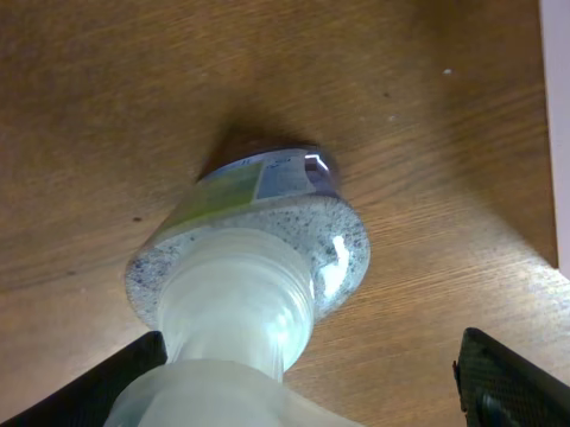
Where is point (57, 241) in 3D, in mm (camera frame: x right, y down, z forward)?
(-134, 17, 239)

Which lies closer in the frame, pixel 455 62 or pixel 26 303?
pixel 455 62

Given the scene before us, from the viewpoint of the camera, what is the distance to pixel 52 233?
0.237 metres

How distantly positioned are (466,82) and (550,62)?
4.1 centimetres

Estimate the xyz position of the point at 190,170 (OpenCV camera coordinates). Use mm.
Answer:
(-52, -24, 219)

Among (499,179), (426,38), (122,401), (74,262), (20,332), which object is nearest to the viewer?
(122,401)

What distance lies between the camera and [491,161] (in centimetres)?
20.7

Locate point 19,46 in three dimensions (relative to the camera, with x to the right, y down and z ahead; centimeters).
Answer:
(-13.2, -8.4, 20.3)

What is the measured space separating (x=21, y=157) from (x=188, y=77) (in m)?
0.104

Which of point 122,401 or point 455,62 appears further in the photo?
point 455,62

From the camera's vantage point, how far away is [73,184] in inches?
8.90

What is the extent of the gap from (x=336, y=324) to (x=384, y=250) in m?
0.060

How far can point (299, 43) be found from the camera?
193 mm

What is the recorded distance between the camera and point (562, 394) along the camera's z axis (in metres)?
0.059

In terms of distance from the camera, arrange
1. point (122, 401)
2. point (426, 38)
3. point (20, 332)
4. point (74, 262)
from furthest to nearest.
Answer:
point (20, 332) > point (74, 262) > point (426, 38) > point (122, 401)

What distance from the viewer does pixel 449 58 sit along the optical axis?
19.0cm

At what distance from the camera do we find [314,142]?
0.210 m

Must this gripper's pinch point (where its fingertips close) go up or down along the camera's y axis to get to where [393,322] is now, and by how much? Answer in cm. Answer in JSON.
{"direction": "down", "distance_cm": 3.7}

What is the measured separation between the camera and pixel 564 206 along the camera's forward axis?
20.3 cm

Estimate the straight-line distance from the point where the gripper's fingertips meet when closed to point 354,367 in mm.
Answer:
185

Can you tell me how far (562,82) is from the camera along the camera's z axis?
6.95 inches

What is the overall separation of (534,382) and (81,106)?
228mm

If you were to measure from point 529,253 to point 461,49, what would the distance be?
0.424ft

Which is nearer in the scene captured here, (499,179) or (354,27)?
(354,27)

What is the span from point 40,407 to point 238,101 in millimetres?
168

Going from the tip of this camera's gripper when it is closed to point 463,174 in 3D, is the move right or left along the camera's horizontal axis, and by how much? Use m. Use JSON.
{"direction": "right", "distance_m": 0.094}

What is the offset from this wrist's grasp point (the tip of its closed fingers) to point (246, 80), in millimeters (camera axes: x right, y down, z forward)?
(-27, -103, 106)
